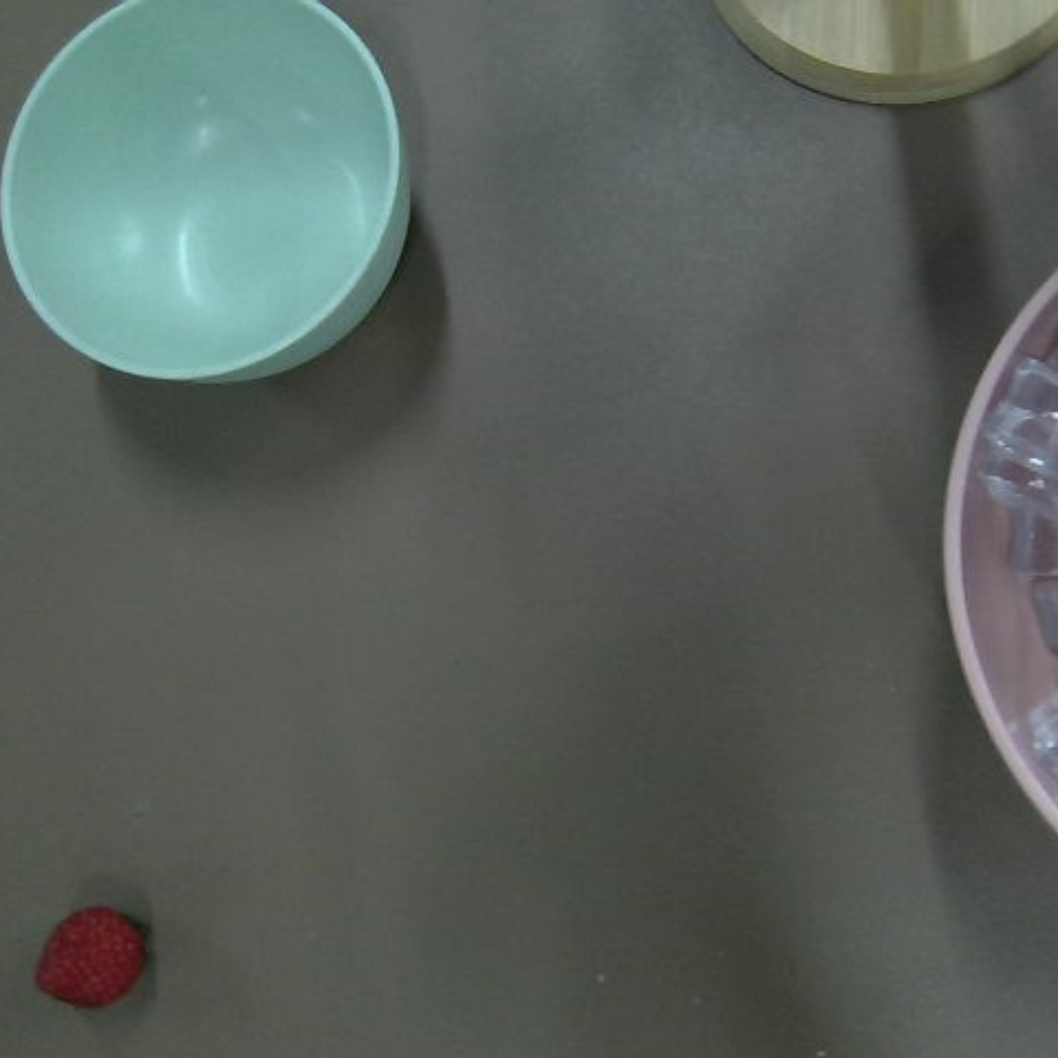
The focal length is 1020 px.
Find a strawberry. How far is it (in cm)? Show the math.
Pixel: (95, 955)
Edges: (50, 936), (134, 979)
Size in pixels = √((134 − 50)² + (979 − 936)²) = 94 px
True size ≈ 3.1 cm
Depth = focal length × true size ÷ size in pixels = 1020 × 3.1 ÷ 94 = 33.6 cm
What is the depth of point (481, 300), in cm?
36.6
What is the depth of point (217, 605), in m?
0.364
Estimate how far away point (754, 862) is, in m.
0.333
